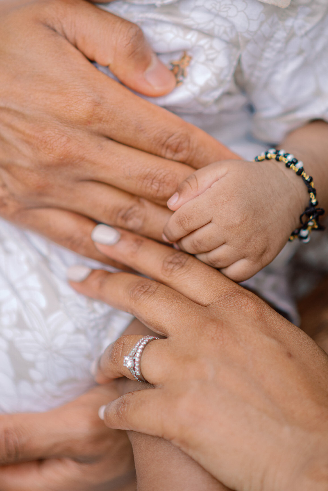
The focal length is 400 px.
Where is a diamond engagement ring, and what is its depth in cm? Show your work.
Location: (136, 357)
Edge pixels: (132, 374), (144, 336)
Apparent span = √((144 - 132)² + (374 - 336)²) = 40 px
Physical span ≈ 1.8 cm
Distance = focal length · physical span / apparent span = 400 · 1.8 / 40 = 18.0 cm
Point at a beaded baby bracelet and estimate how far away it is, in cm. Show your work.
Location: (311, 189)
Edge pixels: (280, 150), (310, 237)
Apparent span = √((310 - 280)² + (237 - 150)²) = 92 px
Physical span ≈ 4.9 cm
Distance = focal length · physical span / apparent span = 400 · 4.9 / 92 = 21.3 cm
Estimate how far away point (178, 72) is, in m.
0.212
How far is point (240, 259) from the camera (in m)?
0.197
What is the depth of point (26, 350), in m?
0.221
